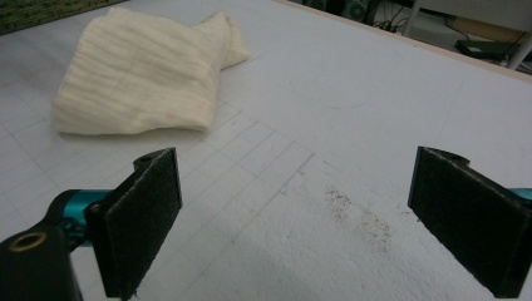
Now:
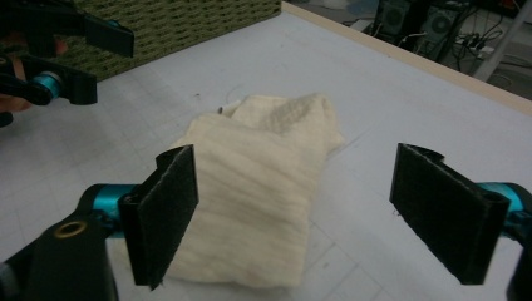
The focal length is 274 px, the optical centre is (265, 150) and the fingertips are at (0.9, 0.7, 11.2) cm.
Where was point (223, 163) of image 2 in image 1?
[139, 32]
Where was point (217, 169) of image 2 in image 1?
[134, 37]
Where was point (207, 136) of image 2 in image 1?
[124, 15]
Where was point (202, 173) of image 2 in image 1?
[121, 40]
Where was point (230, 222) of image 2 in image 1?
[149, 84]
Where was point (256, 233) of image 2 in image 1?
[171, 90]
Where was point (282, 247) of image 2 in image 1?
[193, 97]
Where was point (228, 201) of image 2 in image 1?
[145, 63]
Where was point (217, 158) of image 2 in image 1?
[133, 29]
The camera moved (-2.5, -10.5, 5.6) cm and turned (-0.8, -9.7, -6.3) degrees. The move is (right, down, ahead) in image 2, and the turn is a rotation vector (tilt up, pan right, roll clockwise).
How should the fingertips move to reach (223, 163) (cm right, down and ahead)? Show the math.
In image 1: (139, 32)
Lens distortion: small
Without the rotation = (139, 32) rotated by (0.8, 9.7, 6.3) degrees = (204, 24)
Shift in y = 24 − 163 = -139 px
Pixels from centre = 24 − 150 = -126 px
Depth = (focal length × move down − pixels from centre × move ahead) ÷ shift = (274 × (-10.5) − (-126) × 5.6) ÷ (-139) = (-2877 − (-705.6)) ÷ (-139) = -2171.4 ÷ (-139) = 15.6 cm
Right of the camera = (x − centre x) × depth ÷ focal length = (223 − 265) × 15.6 ÷ 274 = -2.4 cm
Down from the camera = (y − centre y) × depth ÷ focal length = (163 − 150) × 15.6 ÷ 274 = 0.7 cm
Offset = (right, down, depth) − fingertips = (-2.4, 0.7, 15.6) − (0.9, 0.7, 11.2) = (-3.3, 0.0, 4.4) cm
Would closing now pinch that exact spot? no
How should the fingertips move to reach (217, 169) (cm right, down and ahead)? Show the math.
In image 1: (134, 37)
Lens distortion: small
Without the rotation = (134, 37) rotated by (0.8, 9.7, 6.3) degrees = (199, 29)
Shift in y = 29 − 169 = -140 px
Pixels from centre = 29 − 150 = -121 px
Depth = (focal length × move down − pixels from centre × move ahead) ÷ shift = (274 × (-10.5) − (-121) × 5.6) ÷ (-140) = (-2877 − (-677.6)) ÷ (-140) = -2199.4 ÷ (-140) = 15.7 cm
Right of the camera = (x − centre x) × depth ÷ focal length = (217 − 265) × 15.7 ÷ 274 = -2.8 cm
Down from the camera = (y − centre y) × depth ÷ focal length = (169 − 150) × 15.7 ÷ 274 = 1.1 cm
Offset = (right, down, depth) − fingertips = (-2.8, 1.1, 15.7) − (0.9, 0.7, 11.2) = (-3.7, 0.4, 4.5) cm
Would closing now pinch that exact spot? no
